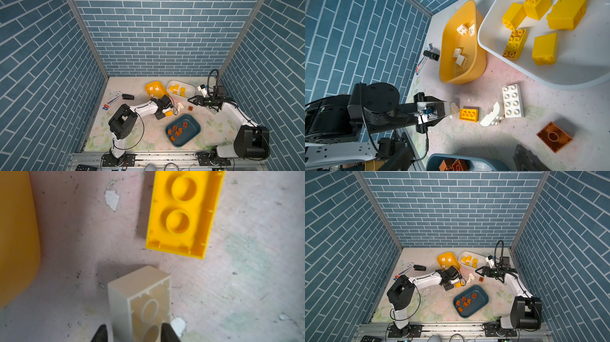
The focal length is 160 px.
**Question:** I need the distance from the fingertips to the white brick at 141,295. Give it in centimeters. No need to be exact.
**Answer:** 3 centimetres.

